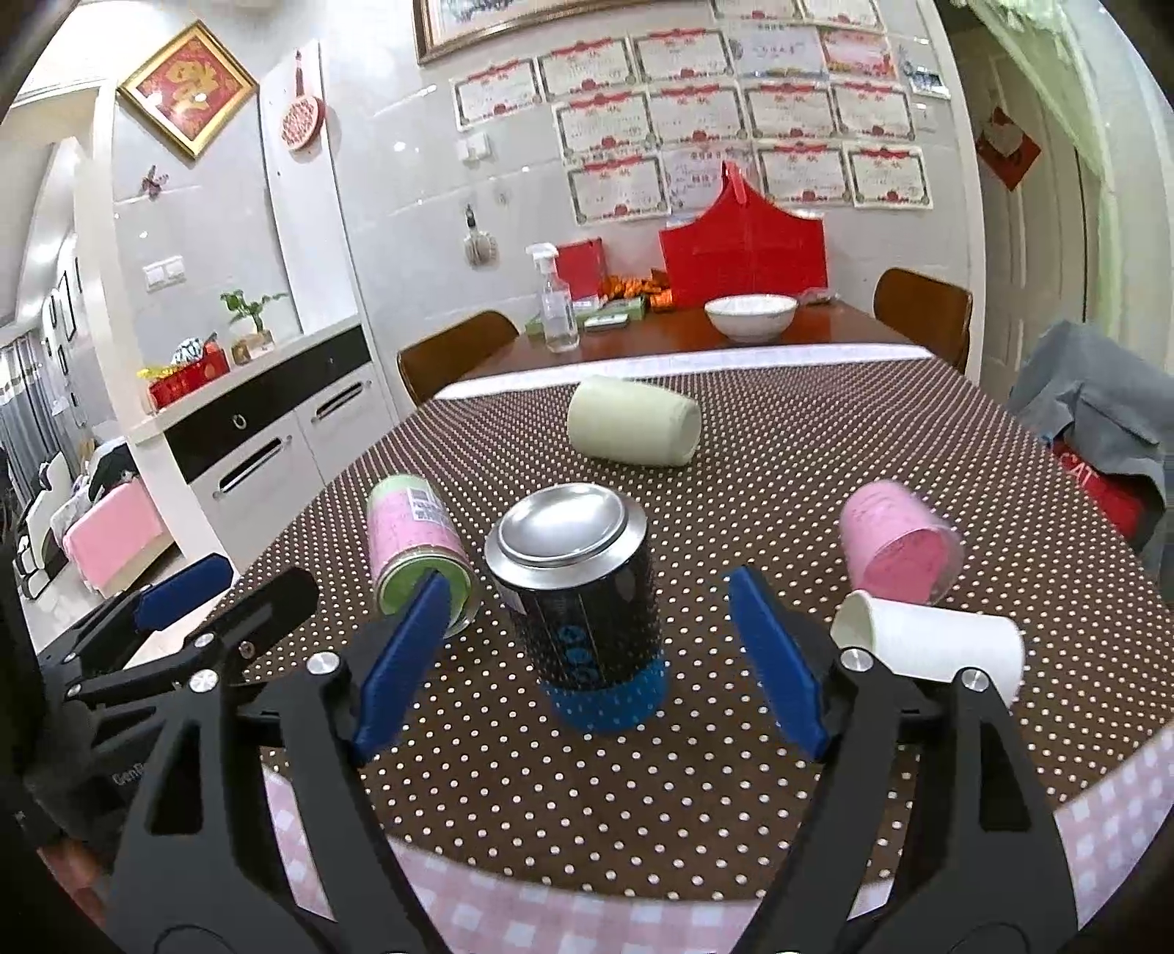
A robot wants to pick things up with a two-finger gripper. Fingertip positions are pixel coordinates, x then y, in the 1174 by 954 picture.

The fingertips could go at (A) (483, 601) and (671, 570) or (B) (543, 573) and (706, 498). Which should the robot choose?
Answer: A

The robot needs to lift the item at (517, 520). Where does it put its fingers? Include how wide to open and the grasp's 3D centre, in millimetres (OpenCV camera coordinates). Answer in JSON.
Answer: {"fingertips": [[484, 594], [668, 564]], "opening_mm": 75, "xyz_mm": [-5, 50, 174]}

